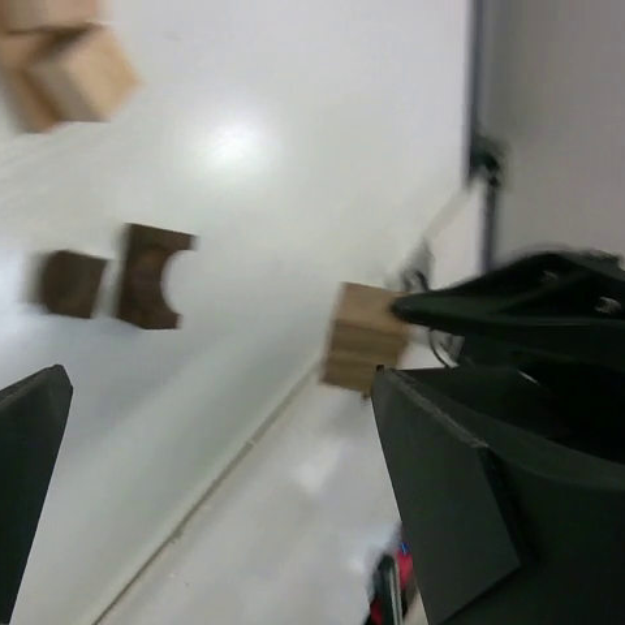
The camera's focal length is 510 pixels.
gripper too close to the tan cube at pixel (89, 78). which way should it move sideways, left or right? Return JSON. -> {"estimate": "right"}
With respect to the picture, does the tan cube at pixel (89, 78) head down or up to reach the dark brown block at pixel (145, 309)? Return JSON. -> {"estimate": "down"}
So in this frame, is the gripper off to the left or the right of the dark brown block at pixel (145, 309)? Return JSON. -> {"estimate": "right"}
